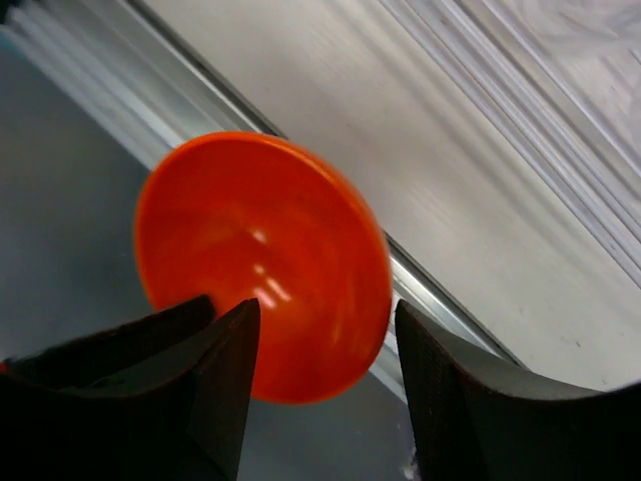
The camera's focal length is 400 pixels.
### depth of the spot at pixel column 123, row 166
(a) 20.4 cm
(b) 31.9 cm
b

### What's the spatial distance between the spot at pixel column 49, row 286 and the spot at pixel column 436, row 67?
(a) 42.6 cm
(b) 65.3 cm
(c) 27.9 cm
a

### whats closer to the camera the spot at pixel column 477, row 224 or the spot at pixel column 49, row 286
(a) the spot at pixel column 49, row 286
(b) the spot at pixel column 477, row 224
b

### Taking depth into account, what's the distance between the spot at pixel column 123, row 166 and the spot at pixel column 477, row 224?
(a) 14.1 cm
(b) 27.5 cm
b

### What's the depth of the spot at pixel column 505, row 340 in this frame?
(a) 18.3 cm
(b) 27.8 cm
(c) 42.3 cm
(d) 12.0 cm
b

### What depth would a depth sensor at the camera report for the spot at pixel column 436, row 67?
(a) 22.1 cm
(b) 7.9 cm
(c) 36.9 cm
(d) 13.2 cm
a

